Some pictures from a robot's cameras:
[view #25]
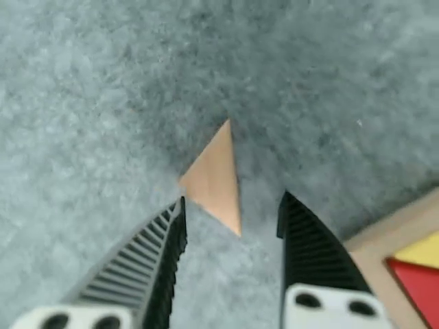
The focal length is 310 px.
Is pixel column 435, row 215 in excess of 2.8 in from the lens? Yes
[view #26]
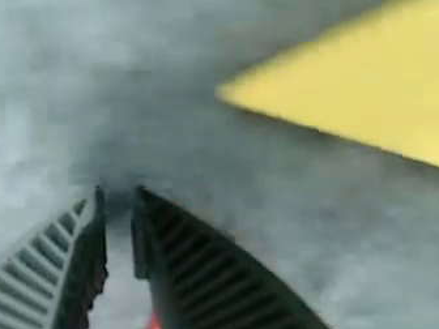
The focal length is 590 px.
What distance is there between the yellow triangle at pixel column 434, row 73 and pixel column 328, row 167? Approximately 1.1 in
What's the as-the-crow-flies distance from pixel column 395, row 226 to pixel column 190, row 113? Approximately 2.1 in
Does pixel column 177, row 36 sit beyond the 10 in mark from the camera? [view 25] No
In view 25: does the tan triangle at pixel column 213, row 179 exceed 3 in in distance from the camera Yes
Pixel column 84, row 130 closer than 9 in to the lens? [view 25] Yes
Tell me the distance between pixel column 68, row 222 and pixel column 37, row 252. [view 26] Approximately 0.5 in
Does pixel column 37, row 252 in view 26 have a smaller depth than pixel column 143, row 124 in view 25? Yes
